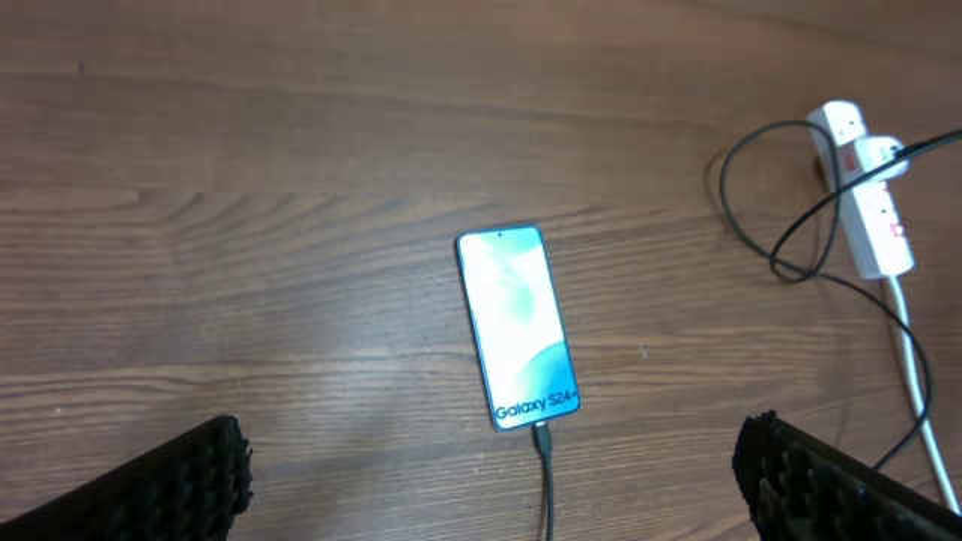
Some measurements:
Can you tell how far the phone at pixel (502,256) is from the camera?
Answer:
~39.8 cm.
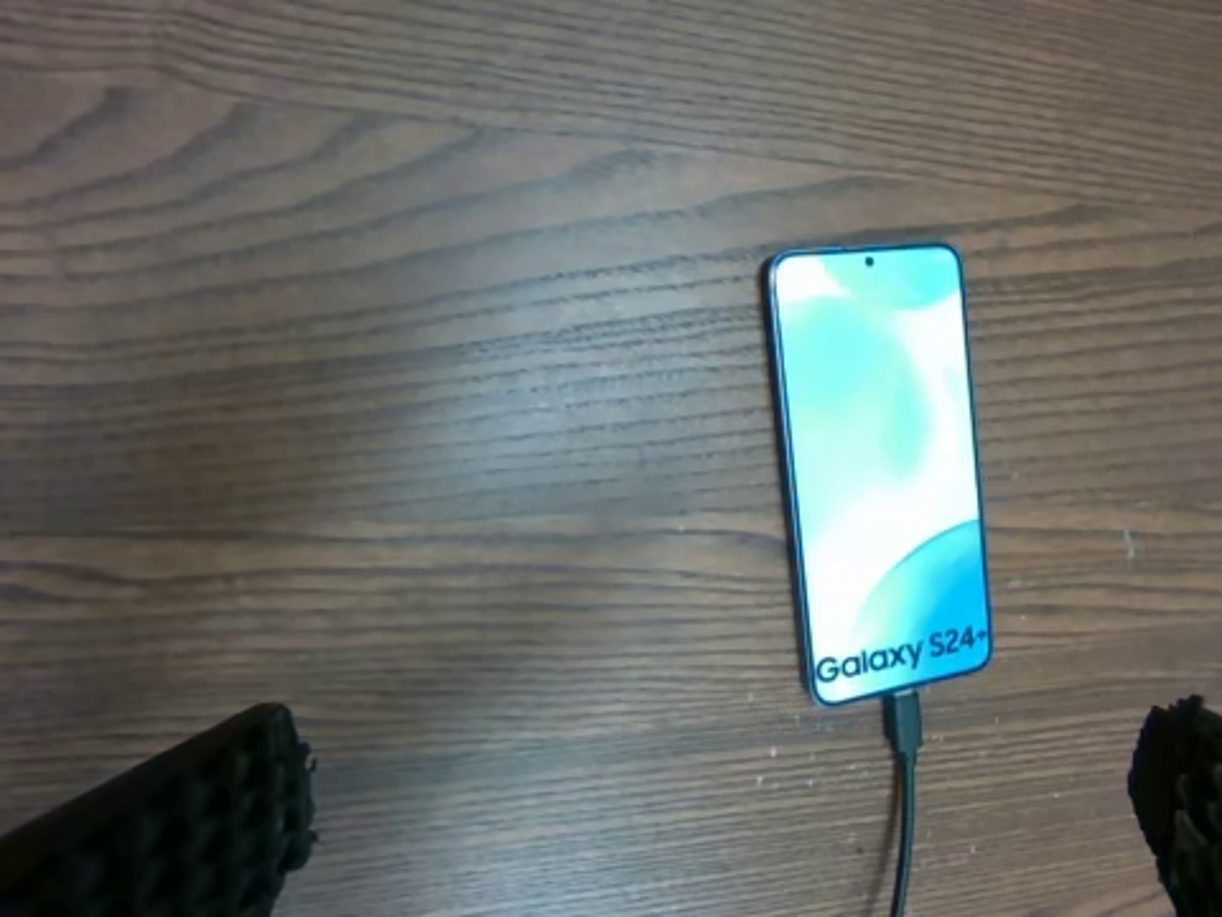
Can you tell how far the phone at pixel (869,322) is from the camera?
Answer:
~28.2 cm.
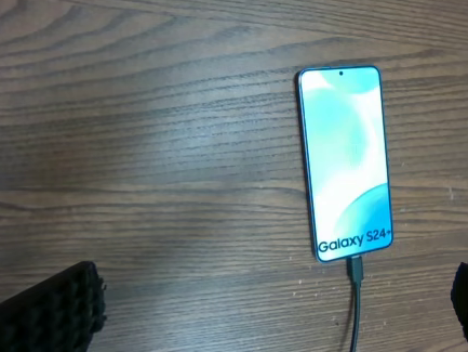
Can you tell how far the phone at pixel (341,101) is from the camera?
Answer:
~28.3 cm.
